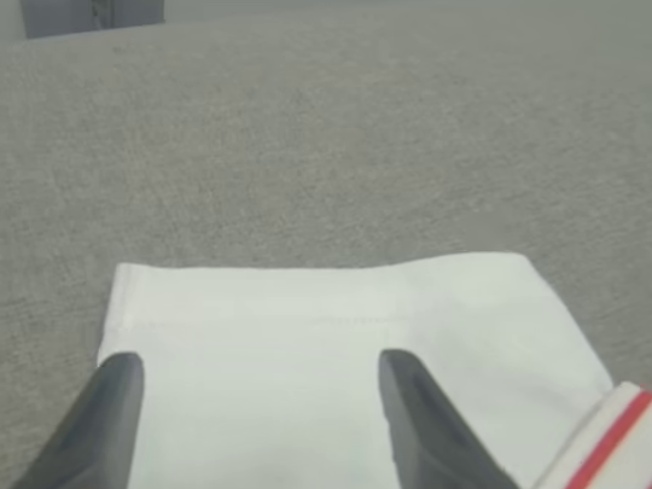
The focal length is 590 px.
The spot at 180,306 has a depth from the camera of 5.9 in.
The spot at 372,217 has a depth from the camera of 7.7 in.
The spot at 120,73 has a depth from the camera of 8.6 in.
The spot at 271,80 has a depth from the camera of 9.3 in.
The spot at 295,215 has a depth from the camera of 7.4 in.
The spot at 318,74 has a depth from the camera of 9.7 in.
